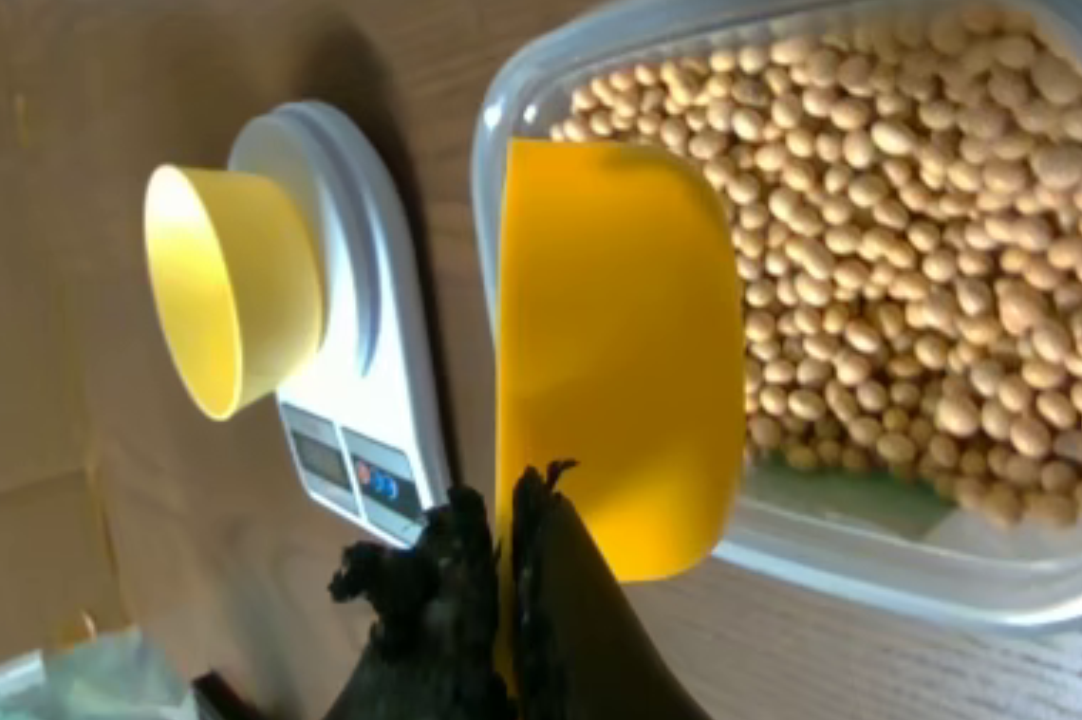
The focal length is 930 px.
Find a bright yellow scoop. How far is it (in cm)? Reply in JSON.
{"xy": [619, 311], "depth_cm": 11.9}
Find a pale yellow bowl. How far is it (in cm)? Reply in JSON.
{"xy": [234, 263], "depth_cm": 38.3}
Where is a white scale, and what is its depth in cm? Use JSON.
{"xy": [360, 405], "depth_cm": 44.2}
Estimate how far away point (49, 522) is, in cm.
112.8
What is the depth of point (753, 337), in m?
0.21
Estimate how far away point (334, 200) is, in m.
0.40
